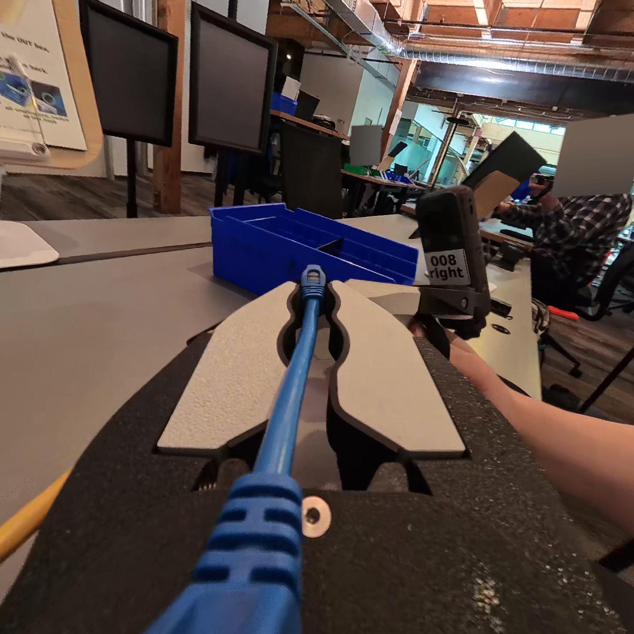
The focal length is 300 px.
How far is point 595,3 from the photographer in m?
3.318

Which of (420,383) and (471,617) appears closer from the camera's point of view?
(471,617)

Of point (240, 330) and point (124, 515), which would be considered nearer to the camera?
point (124, 515)

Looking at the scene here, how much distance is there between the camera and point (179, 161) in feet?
9.049

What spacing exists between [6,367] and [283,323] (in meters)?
0.281

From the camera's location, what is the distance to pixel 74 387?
0.245 metres

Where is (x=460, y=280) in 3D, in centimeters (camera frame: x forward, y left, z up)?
(25.1, -11.9, 3.1)

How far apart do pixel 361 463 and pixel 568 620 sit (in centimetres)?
3.9

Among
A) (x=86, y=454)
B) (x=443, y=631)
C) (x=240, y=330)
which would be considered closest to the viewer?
(x=443, y=631)

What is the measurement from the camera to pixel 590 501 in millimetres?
243

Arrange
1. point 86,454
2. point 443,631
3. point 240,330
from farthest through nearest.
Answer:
point 240,330 > point 86,454 > point 443,631

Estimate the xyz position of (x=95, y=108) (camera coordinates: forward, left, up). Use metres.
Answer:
(0.371, 0.278, 0.265)

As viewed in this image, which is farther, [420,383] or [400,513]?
[420,383]

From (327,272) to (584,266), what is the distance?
2.023 m

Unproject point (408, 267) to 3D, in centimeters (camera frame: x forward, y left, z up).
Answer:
(53.5, -16.2, 9.0)

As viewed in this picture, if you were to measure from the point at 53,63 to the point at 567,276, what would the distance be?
7.479 feet

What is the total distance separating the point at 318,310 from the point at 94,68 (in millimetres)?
1129

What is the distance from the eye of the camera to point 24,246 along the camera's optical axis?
404 millimetres

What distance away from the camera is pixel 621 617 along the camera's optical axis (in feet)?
1.011

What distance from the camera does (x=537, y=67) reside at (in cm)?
436.3

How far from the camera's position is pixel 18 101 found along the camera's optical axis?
1.022 ft

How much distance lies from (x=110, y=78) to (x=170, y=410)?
116.6cm

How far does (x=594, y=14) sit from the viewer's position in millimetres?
3511
